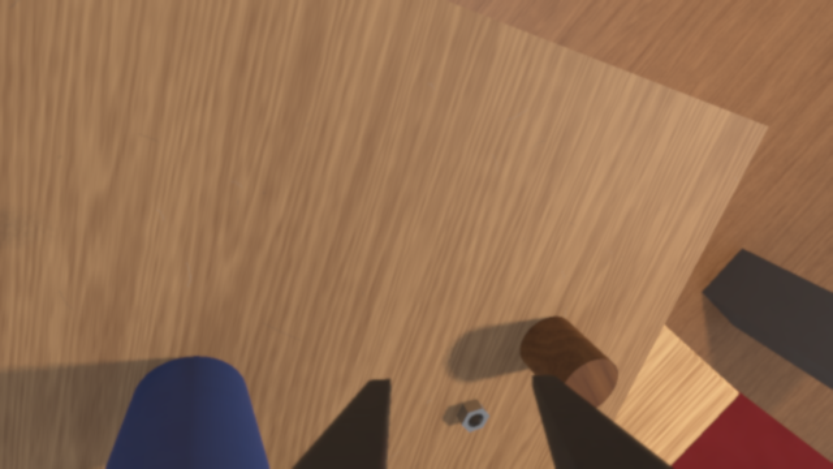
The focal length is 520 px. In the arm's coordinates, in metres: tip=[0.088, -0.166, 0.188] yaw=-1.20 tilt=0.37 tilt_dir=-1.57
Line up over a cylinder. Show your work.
Cylinder: pixel (569, 358)
Where the gripper would land: (366, 232)
Gap right in the picture ≈ 0.098 m
Gap up in the picture ≈ -0.080 m
Picture right, in the arm's axes = (cos(yaw), sin(yaw)) = (cos(-1.20), sin(-1.20)) = (0.362, -0.932)
Picture up, in the arm's axes = (-sin(yaw), cos(yaw)) = (0.932, 0.362)
Move = gap right × picture right + gap up × picture up = 0.098 × (0.362, -0.932) + (-0.080) × (0.932, 0.362) = (-0.039, -0.120) m
Target = tip + move = (0.088, -0.166) + (-0.039, -0.120) = (0.049, -0.286) m
Length of the move = √((-0.039)² + (-0.120)²) = 0.126 m
Lined up to begin with (within 0.02 m)? 0.126 ≥ 0.02, so no
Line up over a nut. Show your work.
Nut: pixel (473, 416)
Where the gripper would land: (366, 232)
Gap right in the picture ≈ 0.058 m
Gap up in the picture ≈ -0.138 m
Picture right, in the arm's axes = (cos(yaw), sin(yaw)) = (cos(-1.20), sin(-1.20)) = (0.362, -0.932)
Picture up, in the arm's axes = (-sin(yaw), cos(yaw)) = (0.932, 0.362)
Move = gap right × picture right + gap up × picture up = 0.058 × (0.362, -0.932) + (-0.138) × (0.932, 0.362) = (-0.108, -0.104) m
Target = tip + move = (0.088, -0.166) + (-0.108, -0.104) = (-0.020, -0.270) m
Length of the move = √((-0.108)² + (-0.104)²) = 0.150 m
Lined up to begin with (within 0.02 m)? 0.150 ≥ 0.02, so no
